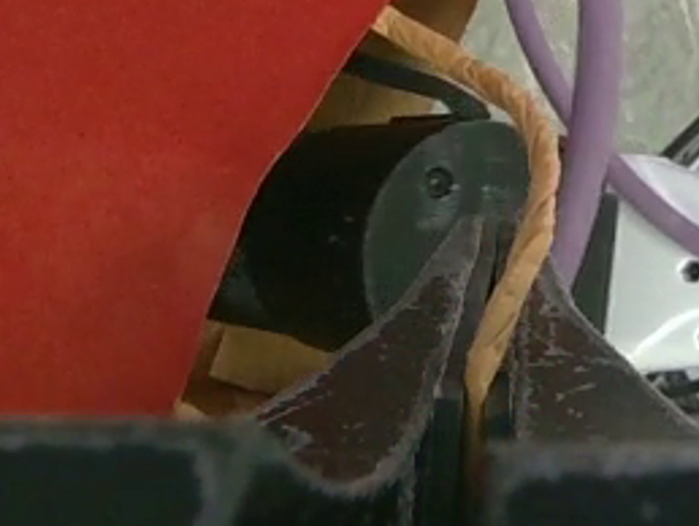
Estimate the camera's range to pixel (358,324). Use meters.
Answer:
Approx. 0.210 meters.
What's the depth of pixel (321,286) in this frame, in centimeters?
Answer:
Approx. 21.5 centimeters.
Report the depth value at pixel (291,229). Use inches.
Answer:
Approx. 8.8 inches.
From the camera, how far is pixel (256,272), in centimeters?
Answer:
Approx. 23.4 centimeters.
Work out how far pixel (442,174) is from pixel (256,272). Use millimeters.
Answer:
Approx. 48 millimeters.
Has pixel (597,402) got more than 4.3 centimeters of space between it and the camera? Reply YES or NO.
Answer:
YES.
